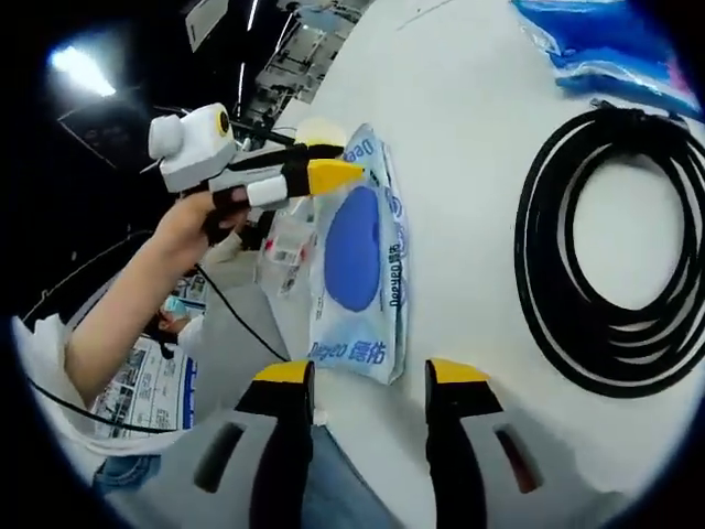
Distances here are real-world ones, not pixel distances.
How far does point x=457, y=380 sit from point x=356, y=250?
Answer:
It comes to 0.131 meters.
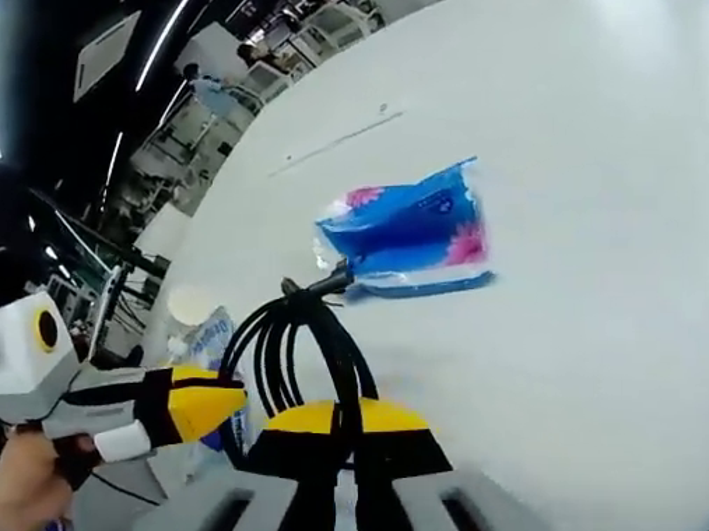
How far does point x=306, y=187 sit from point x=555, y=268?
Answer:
It comes to 0.324 meters.
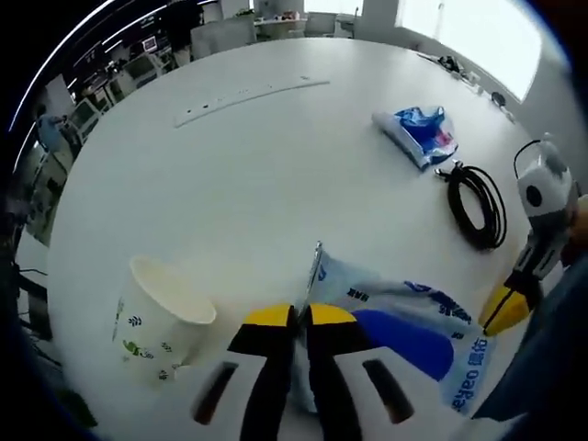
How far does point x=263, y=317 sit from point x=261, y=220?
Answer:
It comes to 0.090 meters.
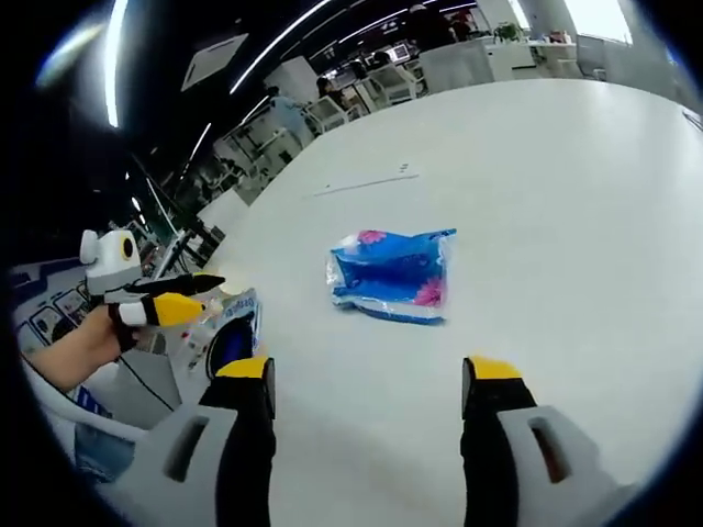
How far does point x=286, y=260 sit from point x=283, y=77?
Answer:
It comes to 5.604 meters.
